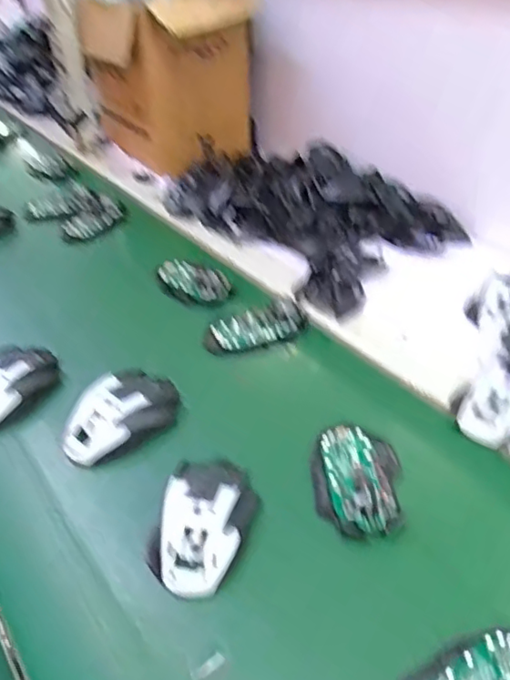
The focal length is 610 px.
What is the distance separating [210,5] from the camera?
0.911 metres

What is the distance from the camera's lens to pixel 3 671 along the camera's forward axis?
39.9cm

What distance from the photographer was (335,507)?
1.575 ft

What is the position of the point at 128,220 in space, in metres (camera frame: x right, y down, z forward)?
(-0.191, -0.180, 0.919)

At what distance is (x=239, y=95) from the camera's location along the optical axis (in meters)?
1.037

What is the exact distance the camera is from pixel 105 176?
106.2 centimetres

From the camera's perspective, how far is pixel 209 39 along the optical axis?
3.148 feet

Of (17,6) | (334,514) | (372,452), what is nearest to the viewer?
(334,514)

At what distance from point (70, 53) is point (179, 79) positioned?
250 millimetres

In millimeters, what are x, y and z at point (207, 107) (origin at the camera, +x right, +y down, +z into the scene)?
(-79, -383, 1015)

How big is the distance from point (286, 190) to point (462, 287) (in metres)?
0.296

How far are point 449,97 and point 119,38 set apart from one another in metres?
0.510

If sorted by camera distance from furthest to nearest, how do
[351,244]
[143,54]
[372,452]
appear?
[143,54]
[351,244]
[372,452]

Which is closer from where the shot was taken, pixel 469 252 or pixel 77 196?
pixel 469 252

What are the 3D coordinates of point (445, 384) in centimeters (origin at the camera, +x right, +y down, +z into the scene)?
(19.1, 4.5, 61.0)

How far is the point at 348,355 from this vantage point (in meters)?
0.666

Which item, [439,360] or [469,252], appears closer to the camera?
[439,360]

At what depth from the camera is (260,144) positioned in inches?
43.20

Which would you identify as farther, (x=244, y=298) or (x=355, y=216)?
(x=355, y=216)

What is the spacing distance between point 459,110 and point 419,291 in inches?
10.95

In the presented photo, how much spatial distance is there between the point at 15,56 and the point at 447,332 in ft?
5.114

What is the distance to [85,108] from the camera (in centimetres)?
112.3

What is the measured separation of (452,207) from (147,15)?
0.520 m
